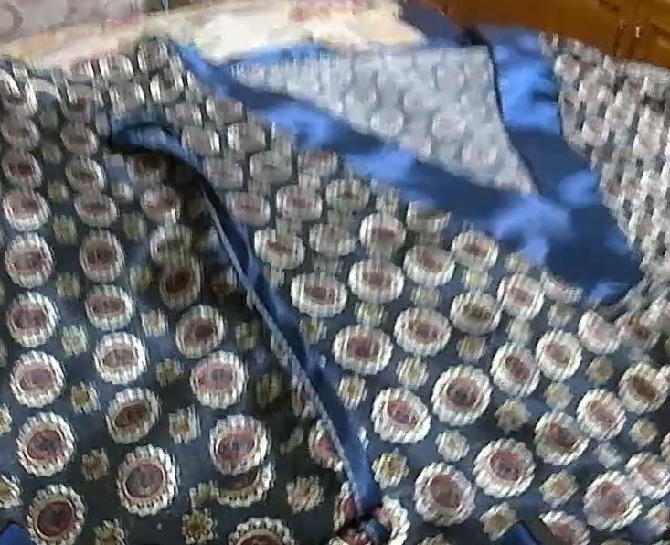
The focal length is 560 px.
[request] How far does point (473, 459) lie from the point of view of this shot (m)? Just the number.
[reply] 0.132
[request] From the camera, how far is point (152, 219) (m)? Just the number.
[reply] 0.181
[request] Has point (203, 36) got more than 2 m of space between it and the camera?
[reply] Nope.
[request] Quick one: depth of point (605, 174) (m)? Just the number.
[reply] 0.256
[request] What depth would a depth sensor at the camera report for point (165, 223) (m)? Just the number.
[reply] 0.181
